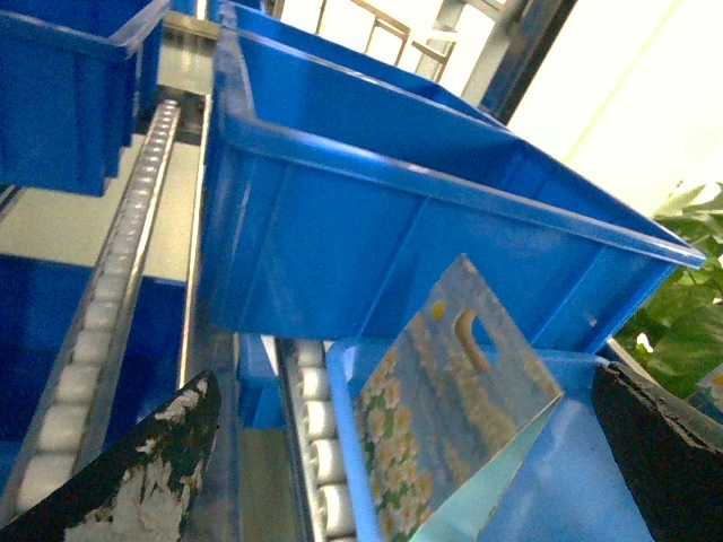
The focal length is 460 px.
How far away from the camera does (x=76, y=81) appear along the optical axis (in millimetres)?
414

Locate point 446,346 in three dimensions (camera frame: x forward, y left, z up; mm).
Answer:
(277, -44, -40)

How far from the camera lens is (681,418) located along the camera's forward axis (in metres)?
0.080

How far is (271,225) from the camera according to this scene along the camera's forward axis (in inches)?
11.83

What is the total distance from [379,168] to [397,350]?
127mm

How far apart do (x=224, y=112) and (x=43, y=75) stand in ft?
0.849

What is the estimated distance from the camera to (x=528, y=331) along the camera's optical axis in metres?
0.457

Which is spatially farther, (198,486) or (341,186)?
(341,186)

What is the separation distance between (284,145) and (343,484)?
0.740 feet

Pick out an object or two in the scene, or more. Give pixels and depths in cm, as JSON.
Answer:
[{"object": "handle cut-out", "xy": [471, 340], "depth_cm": 25.8}]

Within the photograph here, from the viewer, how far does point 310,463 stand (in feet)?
1.051

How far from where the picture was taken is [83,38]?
0.396 metres

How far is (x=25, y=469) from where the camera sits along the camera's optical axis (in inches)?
10.36

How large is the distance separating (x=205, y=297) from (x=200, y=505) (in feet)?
0.515

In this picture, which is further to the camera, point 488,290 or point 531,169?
point 531,169

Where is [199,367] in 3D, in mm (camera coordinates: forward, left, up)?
(327, 126, -62)

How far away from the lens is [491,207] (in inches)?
13.11

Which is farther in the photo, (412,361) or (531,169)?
(531,169)
